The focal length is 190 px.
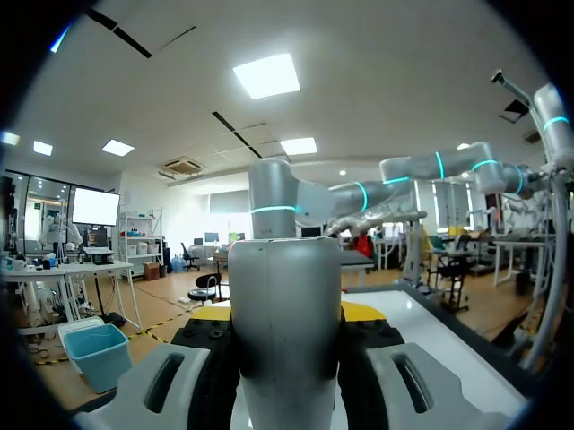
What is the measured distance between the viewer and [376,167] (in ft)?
13.438

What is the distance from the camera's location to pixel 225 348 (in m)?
0.059

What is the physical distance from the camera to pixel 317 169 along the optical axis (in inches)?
170.15

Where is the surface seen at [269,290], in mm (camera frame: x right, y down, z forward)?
(-9, 27, 72)

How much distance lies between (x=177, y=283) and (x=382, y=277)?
4.231m

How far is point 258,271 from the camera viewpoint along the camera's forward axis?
74mm

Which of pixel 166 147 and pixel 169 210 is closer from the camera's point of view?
pixel 166 147

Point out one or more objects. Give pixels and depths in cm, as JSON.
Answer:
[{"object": "probe", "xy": [287, 339], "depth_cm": 6.9}]

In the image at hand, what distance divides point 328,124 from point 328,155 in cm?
118.1

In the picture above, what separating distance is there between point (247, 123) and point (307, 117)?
87.1 centimetres

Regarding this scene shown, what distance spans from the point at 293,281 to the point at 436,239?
8.760 ft

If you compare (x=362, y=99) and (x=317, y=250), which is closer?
(x=317, y=250)

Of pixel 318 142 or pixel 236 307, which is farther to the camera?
pixel 318 142

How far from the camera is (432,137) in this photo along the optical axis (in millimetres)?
2528

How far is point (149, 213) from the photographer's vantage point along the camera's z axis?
12.863ft

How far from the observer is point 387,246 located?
4339 millimetres

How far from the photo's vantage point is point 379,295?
25.95 inches

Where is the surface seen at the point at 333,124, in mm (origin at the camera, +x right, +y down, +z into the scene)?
(642, -1502, 2599)
